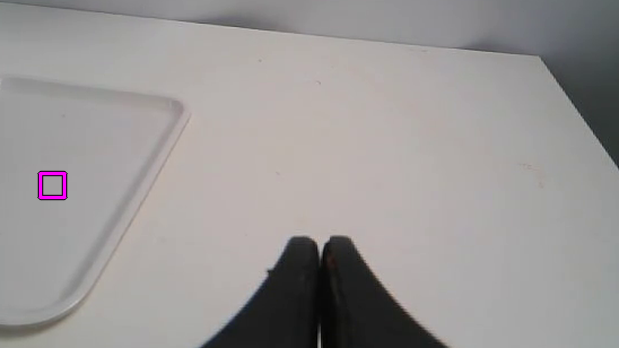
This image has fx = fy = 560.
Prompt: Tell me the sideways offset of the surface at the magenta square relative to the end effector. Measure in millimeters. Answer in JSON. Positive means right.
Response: {"right_mm": -187}

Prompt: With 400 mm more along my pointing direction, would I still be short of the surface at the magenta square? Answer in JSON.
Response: {"answer": false}

